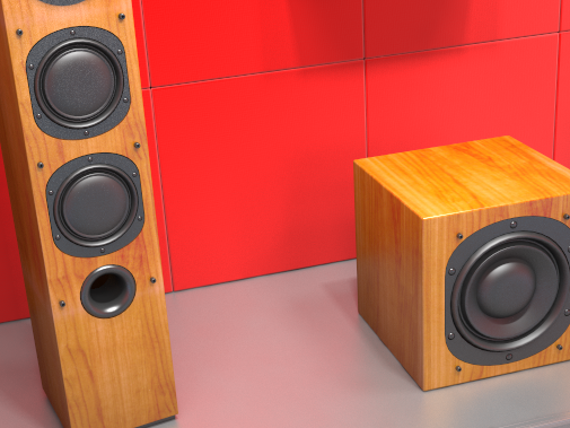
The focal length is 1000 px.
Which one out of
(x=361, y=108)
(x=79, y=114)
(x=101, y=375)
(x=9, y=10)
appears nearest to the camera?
(x=9, y=10)

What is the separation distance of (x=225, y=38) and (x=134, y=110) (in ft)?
1.99

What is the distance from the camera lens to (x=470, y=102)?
2.43 m

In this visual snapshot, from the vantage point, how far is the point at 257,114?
2.28 meters

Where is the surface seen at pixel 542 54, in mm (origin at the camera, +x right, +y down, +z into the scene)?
(621, -384, 2444)

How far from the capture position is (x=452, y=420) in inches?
72.1

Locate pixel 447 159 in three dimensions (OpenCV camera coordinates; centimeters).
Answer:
(33, -11, 206)

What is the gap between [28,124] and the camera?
1.57 metres

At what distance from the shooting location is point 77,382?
175 cm

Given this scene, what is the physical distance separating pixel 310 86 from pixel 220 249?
0.44 meters

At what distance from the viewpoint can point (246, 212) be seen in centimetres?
236

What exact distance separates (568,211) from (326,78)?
68cm

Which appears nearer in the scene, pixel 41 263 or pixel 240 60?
pixel 41 263

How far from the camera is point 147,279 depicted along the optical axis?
5.75 ft

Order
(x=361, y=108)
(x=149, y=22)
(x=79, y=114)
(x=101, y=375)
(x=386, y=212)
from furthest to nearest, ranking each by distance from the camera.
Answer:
(x=361, y=108), (x=149, y=22), (x=386, y=212), (x=101, y=375), (x=79, y=114)

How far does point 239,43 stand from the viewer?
221cm

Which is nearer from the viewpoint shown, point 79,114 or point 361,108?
point 79,114

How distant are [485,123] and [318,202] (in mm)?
456

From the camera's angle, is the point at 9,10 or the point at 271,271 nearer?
the point at 9,10

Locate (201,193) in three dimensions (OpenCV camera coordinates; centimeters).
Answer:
(-19, -5, 231)

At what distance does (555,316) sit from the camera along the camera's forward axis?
1940mm

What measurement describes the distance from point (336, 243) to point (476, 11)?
64cm

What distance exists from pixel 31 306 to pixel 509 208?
909mm
